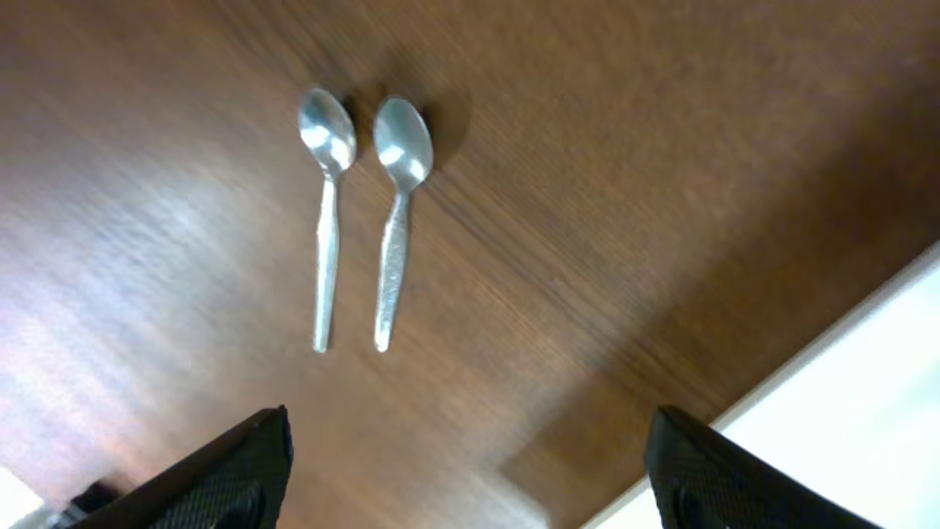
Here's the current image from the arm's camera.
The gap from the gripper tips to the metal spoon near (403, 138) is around 148 millimetres.
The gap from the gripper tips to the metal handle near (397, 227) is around 157 millimetres.
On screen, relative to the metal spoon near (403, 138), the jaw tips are lower.
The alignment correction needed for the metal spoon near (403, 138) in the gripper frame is 30 millimetres to the left and 30 millimetres up.
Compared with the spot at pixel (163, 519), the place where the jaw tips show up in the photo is higher.
